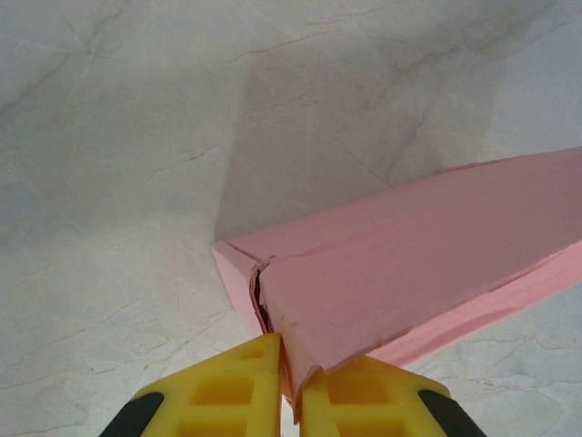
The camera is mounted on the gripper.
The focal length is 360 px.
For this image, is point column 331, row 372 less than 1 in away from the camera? No
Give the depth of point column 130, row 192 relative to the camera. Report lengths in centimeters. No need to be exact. 18 cm
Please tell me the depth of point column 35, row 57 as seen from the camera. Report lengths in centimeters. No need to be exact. 17 cm
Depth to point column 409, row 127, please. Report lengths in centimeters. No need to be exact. 22 cm
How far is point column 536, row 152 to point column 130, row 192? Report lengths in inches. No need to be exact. 11 in
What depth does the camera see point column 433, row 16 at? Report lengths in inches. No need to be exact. 9 in
